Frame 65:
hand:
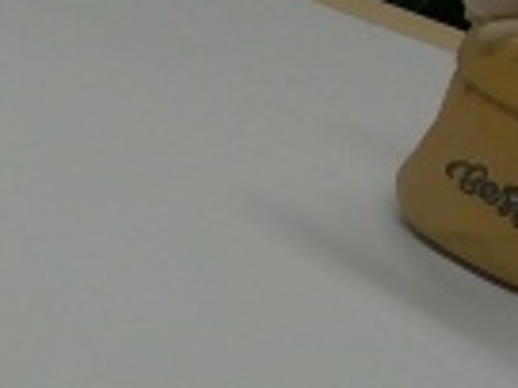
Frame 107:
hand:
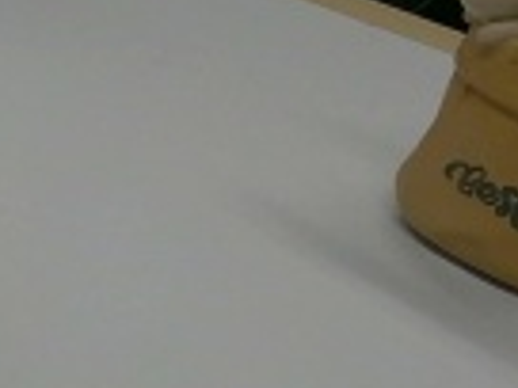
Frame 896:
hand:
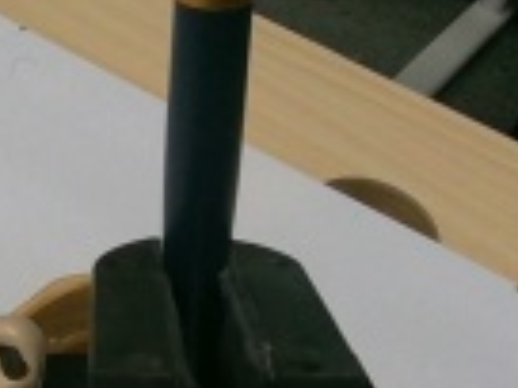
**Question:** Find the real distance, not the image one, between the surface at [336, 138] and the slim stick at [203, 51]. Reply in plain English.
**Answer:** Just about 251 millimetres.

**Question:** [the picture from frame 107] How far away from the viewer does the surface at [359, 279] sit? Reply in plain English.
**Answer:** The camera is 279 millimetres from the surface at [359, 279].

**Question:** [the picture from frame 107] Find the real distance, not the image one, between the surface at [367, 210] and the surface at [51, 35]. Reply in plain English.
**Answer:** That's roughly 196 millimetres.

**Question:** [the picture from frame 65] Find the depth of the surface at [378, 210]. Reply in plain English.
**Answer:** 318 millimetres or so.

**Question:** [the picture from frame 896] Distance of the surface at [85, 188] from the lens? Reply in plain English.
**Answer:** 261 millimetres, roughly.

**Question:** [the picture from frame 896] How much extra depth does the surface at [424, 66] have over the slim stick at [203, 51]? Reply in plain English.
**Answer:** Around 1327 millimetres deeper.

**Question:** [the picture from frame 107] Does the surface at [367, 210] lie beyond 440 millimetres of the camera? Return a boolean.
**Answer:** False

